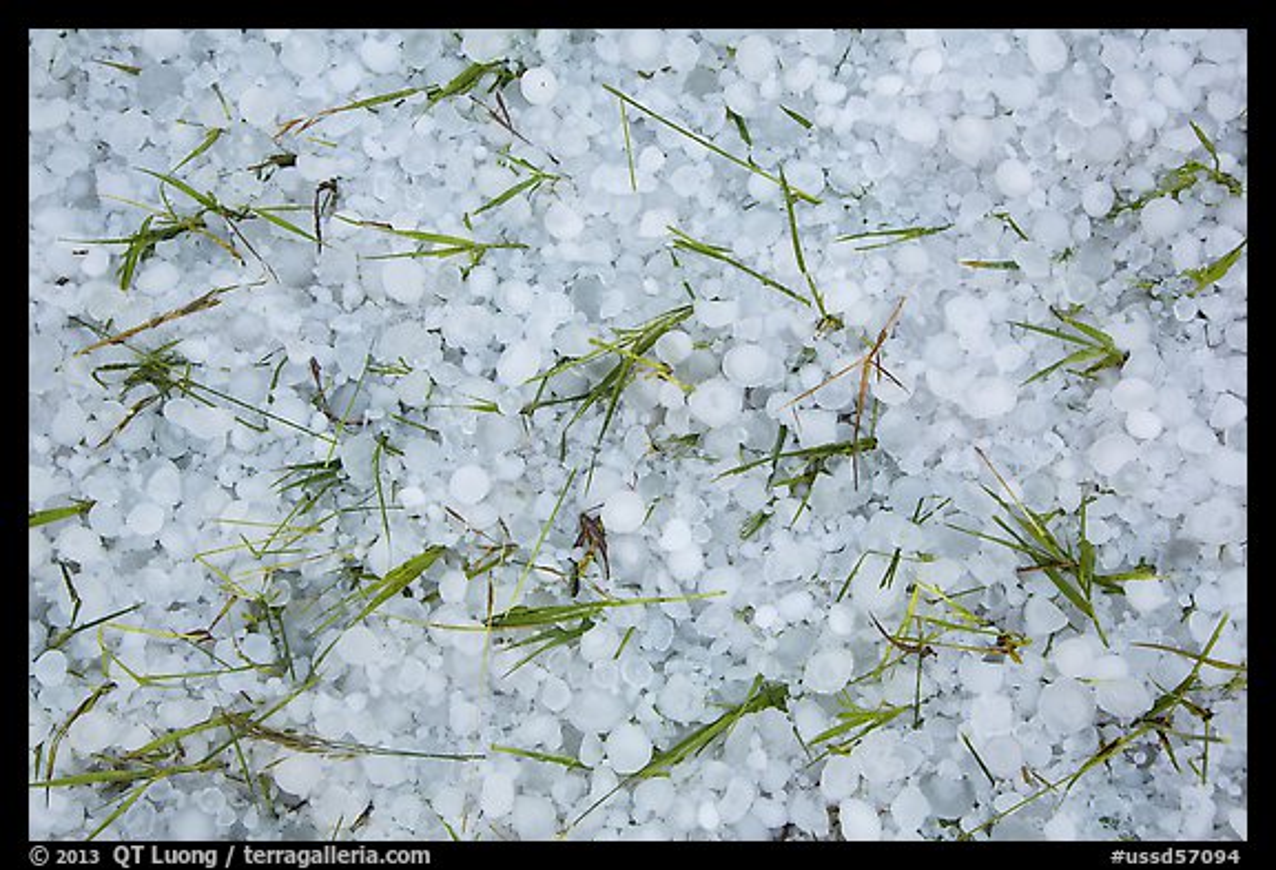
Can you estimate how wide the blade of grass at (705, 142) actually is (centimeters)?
0.3 cm.
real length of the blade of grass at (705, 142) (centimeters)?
9.7 cm.
